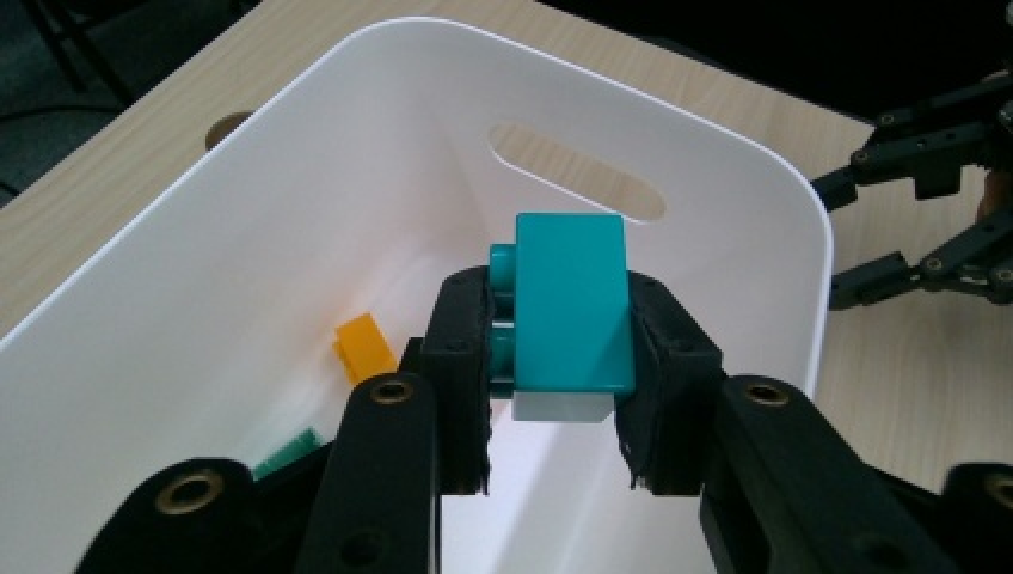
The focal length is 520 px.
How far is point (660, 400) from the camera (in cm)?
7.7
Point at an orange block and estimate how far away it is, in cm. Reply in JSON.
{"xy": [359, 345], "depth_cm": 24.8}
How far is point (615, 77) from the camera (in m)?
0.414
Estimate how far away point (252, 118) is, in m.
0.164
